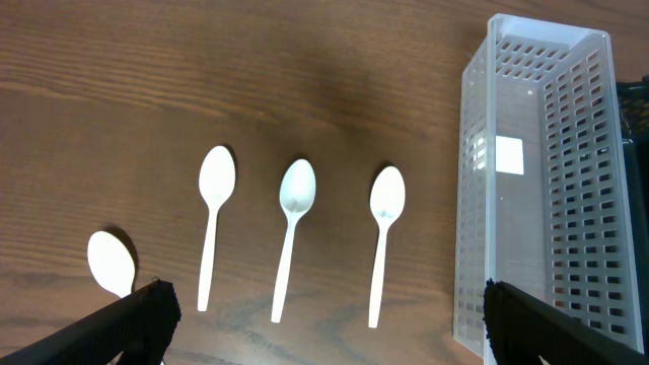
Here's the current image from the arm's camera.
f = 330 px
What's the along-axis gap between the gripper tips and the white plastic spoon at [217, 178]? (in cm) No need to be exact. The white plastic spoon at [217, 178] is 24 cm ahead.
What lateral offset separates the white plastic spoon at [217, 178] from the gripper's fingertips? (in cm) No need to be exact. Estimate: 12 cm to the left.
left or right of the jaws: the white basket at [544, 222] Going by the photo, right.
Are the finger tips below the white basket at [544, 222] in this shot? Yes.
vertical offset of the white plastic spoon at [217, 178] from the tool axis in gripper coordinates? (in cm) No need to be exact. The TCP, moving up or down in the tool frame to center on the white plastic spoon at [217, 178], needs to go 8 cm down.
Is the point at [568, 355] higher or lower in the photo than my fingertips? The point at [568, 355] is lower in the photo.
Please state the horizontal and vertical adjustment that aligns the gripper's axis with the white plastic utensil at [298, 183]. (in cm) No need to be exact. The sideways and vertical offset from the gripper's axis to the white plastic utensil at [298, 183] is 3 cm to the left and 8 cm down.
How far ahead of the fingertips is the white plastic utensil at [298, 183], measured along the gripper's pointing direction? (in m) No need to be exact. Approximately 0.24 m.
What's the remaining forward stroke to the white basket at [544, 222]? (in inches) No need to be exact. Estimated 10 in.
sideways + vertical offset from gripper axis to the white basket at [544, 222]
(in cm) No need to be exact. The in-plane displacement from the gripper axis to the white basket at [544, 222] amounts to 25 cm to the right and 13 cm down.
